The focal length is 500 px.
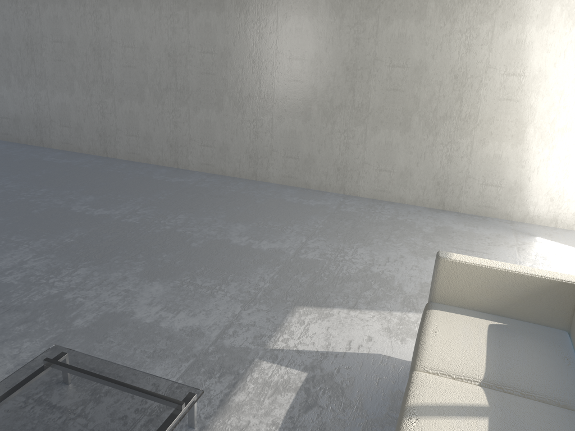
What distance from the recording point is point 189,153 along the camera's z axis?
570 centimetres

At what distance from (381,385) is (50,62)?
220 inches

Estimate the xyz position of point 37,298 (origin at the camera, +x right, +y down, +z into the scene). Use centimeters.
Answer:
(-144, 48, 288)

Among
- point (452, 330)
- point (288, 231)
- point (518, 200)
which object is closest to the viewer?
point (452, 330)

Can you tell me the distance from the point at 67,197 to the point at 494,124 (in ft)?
13.0

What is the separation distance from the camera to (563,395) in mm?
1738

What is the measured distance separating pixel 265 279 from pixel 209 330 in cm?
69

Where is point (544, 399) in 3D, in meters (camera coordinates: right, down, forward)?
(0.89, 0.64, 1.72)

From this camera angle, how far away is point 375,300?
308 cm

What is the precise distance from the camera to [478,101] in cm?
449

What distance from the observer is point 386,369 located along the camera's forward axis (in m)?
2.43

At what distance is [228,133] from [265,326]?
124 inches

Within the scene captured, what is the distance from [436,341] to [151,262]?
2083 millimetres

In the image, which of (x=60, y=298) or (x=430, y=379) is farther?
(x=60, y=298)

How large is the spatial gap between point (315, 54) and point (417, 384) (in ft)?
12.5

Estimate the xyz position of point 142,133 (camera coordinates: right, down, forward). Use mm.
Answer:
(-1704, -959, 5846)

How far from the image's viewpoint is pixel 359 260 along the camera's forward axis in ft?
11.9

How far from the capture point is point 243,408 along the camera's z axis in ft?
6.96

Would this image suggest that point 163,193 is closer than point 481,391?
No

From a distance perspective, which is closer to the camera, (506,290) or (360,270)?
(506,290)

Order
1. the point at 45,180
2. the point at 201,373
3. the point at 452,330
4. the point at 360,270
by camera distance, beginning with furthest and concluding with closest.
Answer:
the point at 45,180
the point at 360,270
the point at 201,373
the point at 452,330

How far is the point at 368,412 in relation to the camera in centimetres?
214

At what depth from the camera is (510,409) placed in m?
1.64
